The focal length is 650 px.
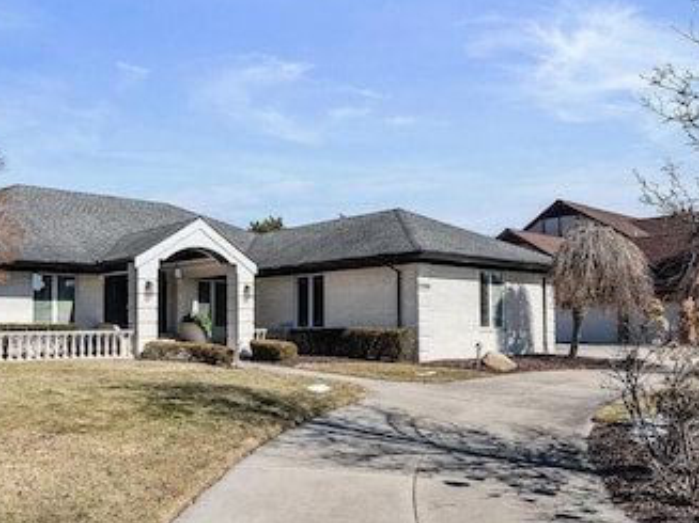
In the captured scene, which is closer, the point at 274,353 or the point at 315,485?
the point at 315,485

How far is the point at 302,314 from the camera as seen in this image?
23232mm

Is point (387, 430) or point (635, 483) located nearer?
point (635, 483)

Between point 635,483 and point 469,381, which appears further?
point 469,381

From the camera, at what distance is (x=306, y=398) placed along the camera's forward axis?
11547mm

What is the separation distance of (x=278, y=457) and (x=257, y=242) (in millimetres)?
21476

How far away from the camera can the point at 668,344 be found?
6.49 meters

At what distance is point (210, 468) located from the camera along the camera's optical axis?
22.6 feet

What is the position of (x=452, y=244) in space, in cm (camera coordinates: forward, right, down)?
(2171, 326, -51)

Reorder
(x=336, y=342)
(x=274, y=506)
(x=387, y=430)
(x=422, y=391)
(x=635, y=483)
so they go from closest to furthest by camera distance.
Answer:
(x=274, y=506) → (x=635, y=483) → (x=387, y=430) → (x=422, y=391) → (x=336, y=342)

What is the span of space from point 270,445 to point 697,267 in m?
23.4

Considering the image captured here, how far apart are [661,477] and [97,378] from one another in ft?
33.4

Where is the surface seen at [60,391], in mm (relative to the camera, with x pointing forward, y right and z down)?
(10817, -5116, 2312)

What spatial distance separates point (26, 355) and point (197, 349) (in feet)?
14.5

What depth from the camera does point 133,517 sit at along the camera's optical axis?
17.4 feet

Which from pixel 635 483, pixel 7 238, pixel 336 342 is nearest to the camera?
pixel 635 483

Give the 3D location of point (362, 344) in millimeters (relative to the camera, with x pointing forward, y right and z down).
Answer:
(19652, 319, 2569)

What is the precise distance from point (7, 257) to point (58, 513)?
14350 mm

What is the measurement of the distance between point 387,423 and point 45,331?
11.4 meters

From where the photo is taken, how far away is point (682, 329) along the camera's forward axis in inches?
258

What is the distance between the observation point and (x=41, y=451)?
6.99 meters

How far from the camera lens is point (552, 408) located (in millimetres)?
11522

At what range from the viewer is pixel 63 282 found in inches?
819
